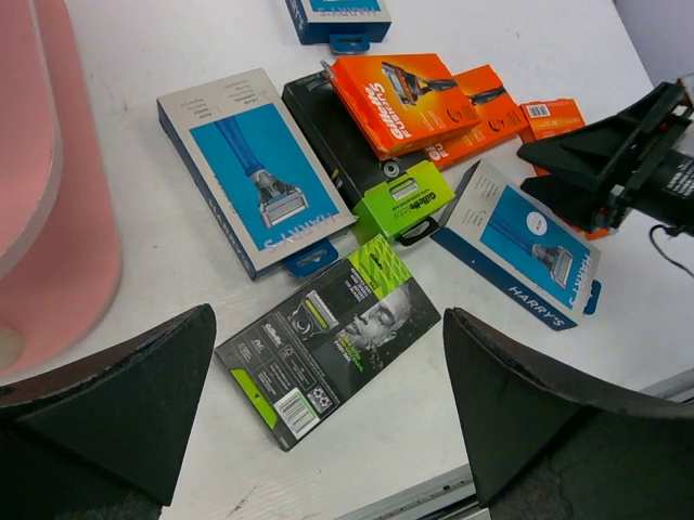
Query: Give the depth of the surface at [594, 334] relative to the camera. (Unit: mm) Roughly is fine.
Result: 518 mm
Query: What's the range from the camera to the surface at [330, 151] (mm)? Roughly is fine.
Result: 409 mm
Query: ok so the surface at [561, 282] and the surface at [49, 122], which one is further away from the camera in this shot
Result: The surface at [561, 282]
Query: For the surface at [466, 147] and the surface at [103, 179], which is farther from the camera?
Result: The surface at [466, 147]
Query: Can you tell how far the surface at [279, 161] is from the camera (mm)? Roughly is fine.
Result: 411 mm
